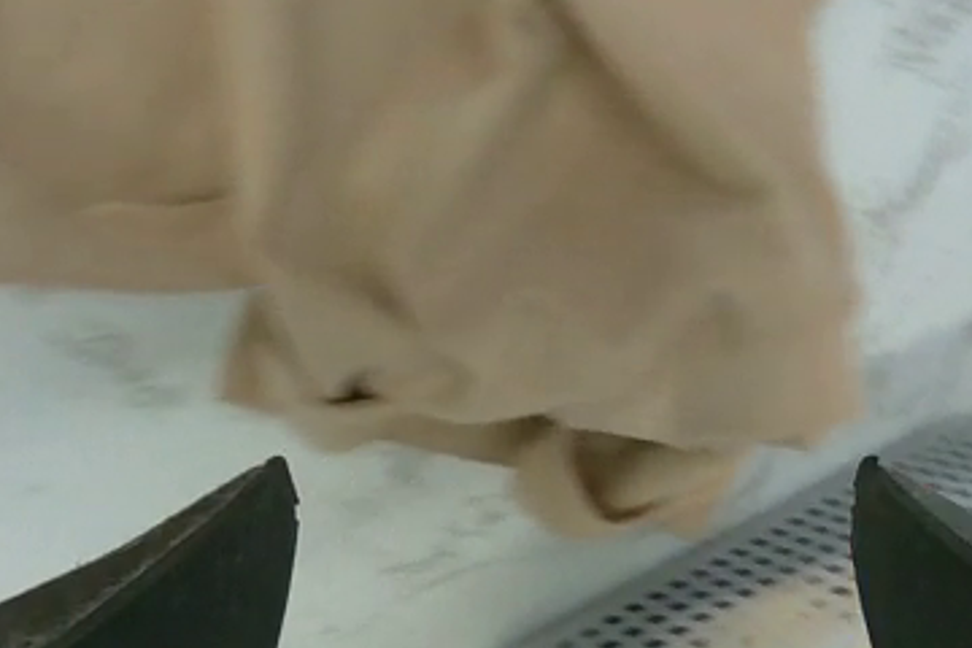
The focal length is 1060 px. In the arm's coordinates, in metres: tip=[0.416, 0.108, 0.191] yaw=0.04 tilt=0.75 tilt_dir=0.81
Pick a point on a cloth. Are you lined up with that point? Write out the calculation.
Cloth: at (392, 17)
Where the gripper would land if lowered vertically: (213, 240)
Offset right in the picture ≈ 0.058 m
Offset up in the picture ≈ 0.056 m
Picture right, in the arm's axes = (cos(yaw), sin(yaw)) = (cos(0.04), sin(0.04)) = (0.999, 0.040)
Picture up, in the arm's axes = (-sin(yaw), cos(yaw)) = (-0.040, 0.999)
Move = offset right × picture right + offset up × picture up = 0.058 × (0.999, 0.040) + 0.056 × (-0.040, 0.999) = (0.056, 0.058) m
Goal = tip + move = (0.416, 0.108) + (0.056, 0.058) = (0.472, 0.166) m
Distance to move = √(0.056² + 0.058²) = 0.081 m
Lined up (within 0.02 m)? 0.081 ≥ 0.02, so no
